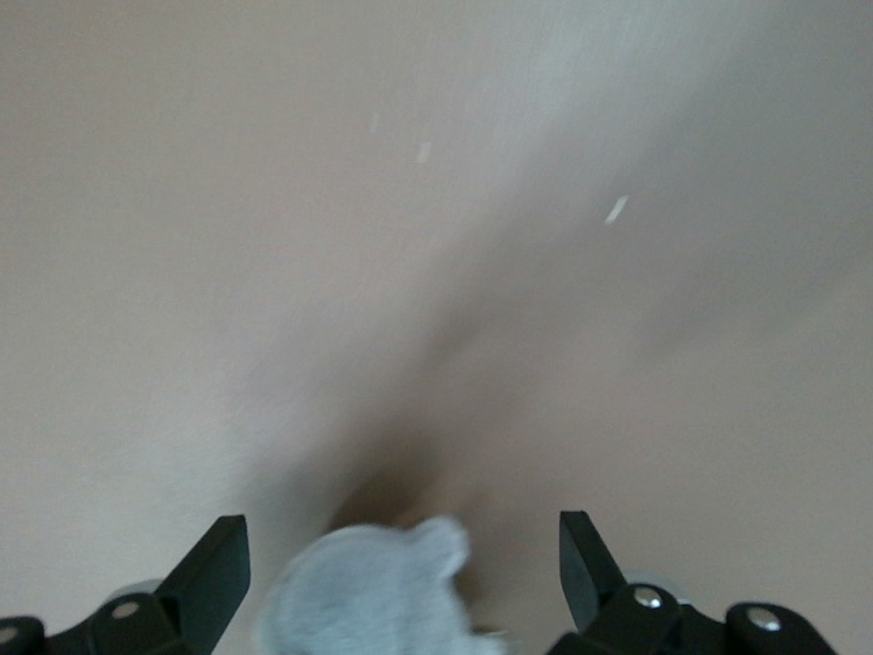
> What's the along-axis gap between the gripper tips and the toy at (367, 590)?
around 34 millimetres
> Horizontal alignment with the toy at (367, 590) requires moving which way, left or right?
left
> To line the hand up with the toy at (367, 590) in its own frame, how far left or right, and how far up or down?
left 17 millimetres, down 45 millimetres
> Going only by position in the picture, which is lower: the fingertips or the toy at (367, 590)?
the toy at (367, 590)
